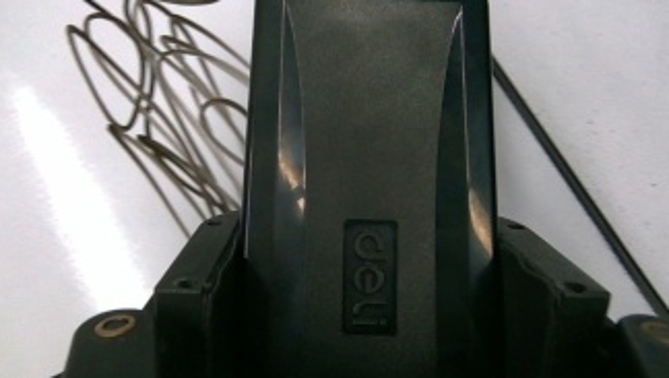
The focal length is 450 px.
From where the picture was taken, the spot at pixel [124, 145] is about 12 centimetres away.
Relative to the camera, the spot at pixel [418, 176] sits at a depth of 8 centimetres.
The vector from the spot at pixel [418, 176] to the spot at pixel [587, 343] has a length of 3 centimetres.
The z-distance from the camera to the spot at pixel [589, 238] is 12 centimetres.
